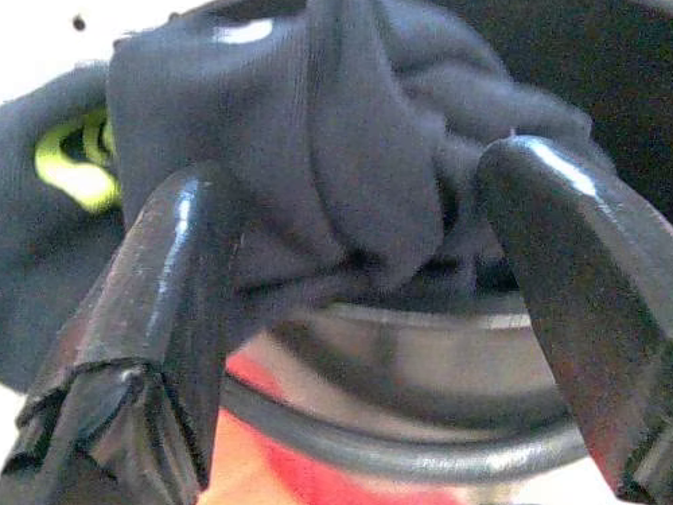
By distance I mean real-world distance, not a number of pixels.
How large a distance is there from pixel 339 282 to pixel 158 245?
0.058m

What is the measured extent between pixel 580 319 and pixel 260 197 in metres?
0.062

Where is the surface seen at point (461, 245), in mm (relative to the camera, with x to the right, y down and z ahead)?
(27, -2, 122)

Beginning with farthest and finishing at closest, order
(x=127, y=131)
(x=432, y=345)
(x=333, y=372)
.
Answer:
(x=333, y=372) > (x=432, y=345) > (x=127, y=131)

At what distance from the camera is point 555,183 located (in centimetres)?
7.8

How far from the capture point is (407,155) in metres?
0.107

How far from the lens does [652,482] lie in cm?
6.7

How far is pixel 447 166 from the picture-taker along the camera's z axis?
0.359 ft

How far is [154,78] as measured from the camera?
3.97 inches

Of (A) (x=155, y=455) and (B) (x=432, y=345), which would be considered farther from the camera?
(B) (x=432, y=345)

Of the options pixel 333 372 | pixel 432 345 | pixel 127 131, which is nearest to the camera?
pixel 127 131

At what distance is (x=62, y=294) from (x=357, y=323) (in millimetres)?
62

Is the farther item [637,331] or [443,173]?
[443,173]

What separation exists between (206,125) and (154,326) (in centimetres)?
5.5

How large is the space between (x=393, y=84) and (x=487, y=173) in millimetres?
25

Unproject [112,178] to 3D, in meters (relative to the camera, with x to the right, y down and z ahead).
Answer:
(-0.047, -0.016, 0.111)

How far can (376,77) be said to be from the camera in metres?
0.104

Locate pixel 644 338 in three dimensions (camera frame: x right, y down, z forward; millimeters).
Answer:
(34, 10, 62)

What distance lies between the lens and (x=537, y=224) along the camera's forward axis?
84 millimetres

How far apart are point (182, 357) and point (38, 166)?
6.4 centimetres

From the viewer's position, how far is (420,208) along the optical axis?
113mm

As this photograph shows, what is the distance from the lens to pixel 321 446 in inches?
6.61

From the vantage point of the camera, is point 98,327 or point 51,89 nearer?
point 98,327
